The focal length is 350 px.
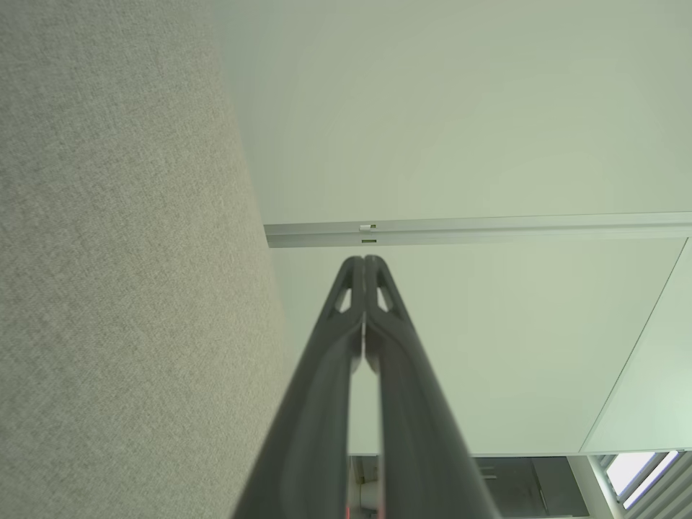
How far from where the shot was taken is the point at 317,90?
2.072 feet

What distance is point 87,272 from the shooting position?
0.17 meters

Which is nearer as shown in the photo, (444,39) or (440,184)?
(444,39)

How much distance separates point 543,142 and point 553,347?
1.848 ft

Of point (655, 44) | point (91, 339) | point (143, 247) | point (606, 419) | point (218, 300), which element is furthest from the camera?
point (606, 419)

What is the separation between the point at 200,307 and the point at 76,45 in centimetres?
18.1

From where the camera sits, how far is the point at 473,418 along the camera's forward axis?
1131 millimetres

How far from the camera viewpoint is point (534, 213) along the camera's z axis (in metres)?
0.72

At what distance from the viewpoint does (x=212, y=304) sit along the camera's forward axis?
0.29 meters

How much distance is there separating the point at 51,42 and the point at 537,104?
67.8 cm

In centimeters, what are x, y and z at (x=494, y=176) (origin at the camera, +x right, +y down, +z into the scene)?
(29.5, -16.6, 68.8)

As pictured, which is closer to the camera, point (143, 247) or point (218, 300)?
point (143, 247)

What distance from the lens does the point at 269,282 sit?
450mm

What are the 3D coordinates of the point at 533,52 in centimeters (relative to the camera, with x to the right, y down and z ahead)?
(31.1, -34.5, 55.9)

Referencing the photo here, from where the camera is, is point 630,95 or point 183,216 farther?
point 630,95

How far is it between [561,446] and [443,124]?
1.14 m

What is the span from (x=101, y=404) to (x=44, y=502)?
1.77 inches

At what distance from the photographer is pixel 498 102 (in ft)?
2.01

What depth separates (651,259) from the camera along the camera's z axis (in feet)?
2.42

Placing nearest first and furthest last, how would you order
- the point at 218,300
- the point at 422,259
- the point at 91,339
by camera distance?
the point at 91,339 < the point at 218,300 < the point at 422,259

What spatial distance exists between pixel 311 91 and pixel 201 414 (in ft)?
1.84

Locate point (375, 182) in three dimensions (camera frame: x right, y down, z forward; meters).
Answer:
(0.061, -0.160, 0.726)

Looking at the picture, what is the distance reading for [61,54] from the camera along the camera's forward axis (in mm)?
154
